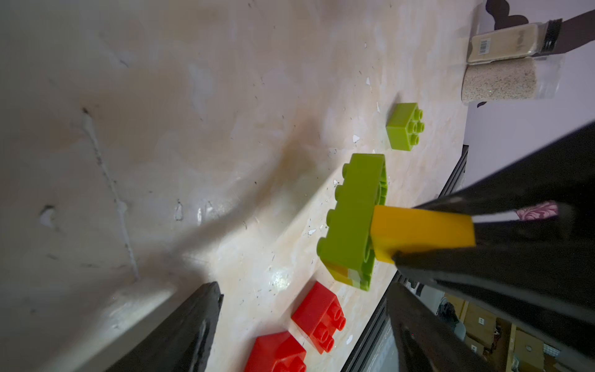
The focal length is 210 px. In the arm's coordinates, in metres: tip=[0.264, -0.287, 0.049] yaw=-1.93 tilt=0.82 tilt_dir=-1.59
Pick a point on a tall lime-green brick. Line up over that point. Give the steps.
Tall lime-green brick: pixel (406, 126)
Spot straight below the gripper: (257, 262)
Gap right in the image ≈ 0.152 m
Gap up in the image ≈ 0.071 m
Image right, in the arm's axes = (cos(yaw), sin(yaw)) = (cos(-1.93), sin(-1.93)) = (-0.352, -0.936)
Image up, in the arm's axes = (-sin(yaw), cos(yaw)) = (0.936, -0.352)
Move = gap right × image right + gap up × image up = 0.152 × (-0.352, -0.936) + 0.071 × (0.936, -0.352) = (0.013, -0.167) m
New position = tip + move = (0.264, -0.287) + (0.013, -0.167) = (0.277, -0.454) m
Length of the move = √(0.013² + (-0.167)²) = 0.168 m
Already lined up (within 0.02 m)? 0.168 ≥ 0.02, so no
